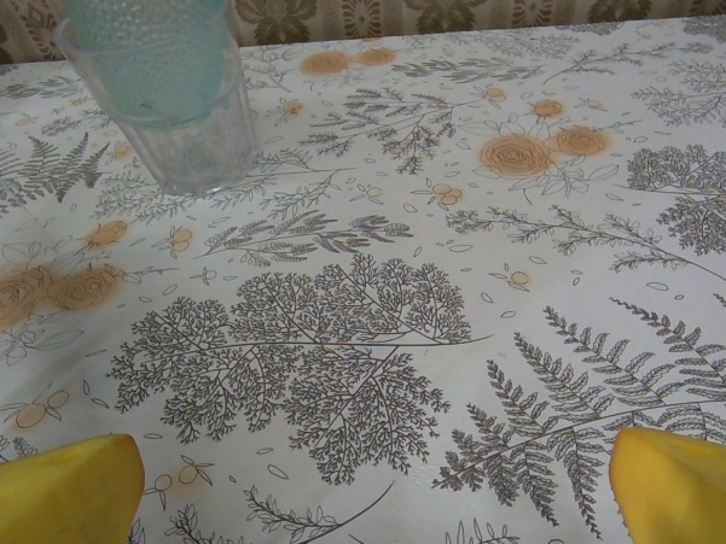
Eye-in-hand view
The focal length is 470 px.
lens-to-spot at pixel (440, 326) distance	20.2 cm
straight-line distance the spot at pixel (497, 80) to the spot at pixel (696, 164)	13.9 cm
extra depth of the spot at pixel (696, 164) over the spot at pixel (303, 485)	8.8 cm
deeper object, the spot at pixel (702, 278) vs the spot at pixel (497, 80)	the spot at pixel (497, 80)
the spot at pixel (45, 272) depth	24.7 cm
